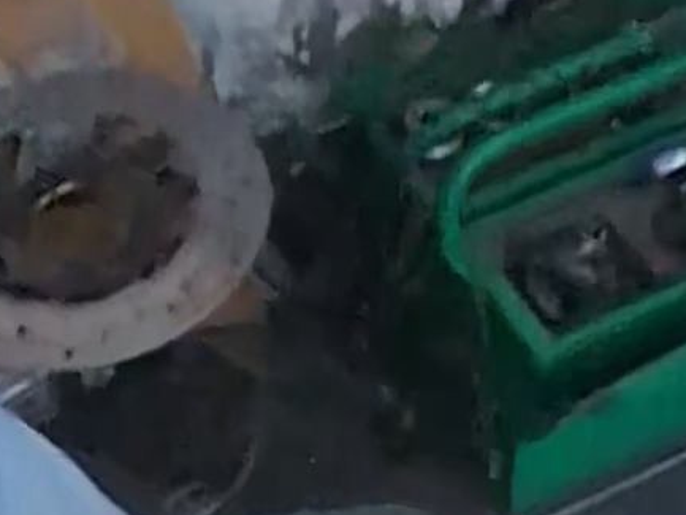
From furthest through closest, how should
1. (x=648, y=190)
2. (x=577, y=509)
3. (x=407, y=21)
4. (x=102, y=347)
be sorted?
(x=407, y=21)
(x=577, y=509)
(x=648, y=190)
(x=102, y=347)

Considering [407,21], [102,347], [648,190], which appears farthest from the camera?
[407,21]

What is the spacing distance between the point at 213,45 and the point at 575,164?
0.341 m

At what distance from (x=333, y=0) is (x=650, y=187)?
30.2 centimetres

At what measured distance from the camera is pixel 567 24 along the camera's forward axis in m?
0.974

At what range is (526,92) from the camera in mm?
597

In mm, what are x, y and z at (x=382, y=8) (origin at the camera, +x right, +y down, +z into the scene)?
(33, -207, 882)

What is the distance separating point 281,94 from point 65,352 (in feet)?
1.395

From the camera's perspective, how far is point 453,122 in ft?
2.173

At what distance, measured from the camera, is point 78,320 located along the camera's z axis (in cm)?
53.9

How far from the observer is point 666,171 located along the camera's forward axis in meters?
0.640

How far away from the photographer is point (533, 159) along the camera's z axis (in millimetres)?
632

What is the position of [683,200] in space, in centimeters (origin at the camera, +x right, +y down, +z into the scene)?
(20.7, -3.5, 64.3)

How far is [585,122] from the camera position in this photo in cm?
62.3

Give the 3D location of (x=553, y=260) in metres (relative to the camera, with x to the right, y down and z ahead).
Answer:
(0.126, 0.002, 0.630)

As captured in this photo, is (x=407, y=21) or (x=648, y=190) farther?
(x=407, y=21)

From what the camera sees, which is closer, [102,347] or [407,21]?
[102,347]

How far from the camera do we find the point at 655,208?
2.104 ft

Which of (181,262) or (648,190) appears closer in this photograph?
(181,262)

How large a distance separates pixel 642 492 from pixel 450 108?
315 mm

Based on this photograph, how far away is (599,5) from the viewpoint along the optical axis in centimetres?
95.7

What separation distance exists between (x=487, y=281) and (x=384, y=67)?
316 millimetres

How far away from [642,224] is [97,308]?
0.326 metres
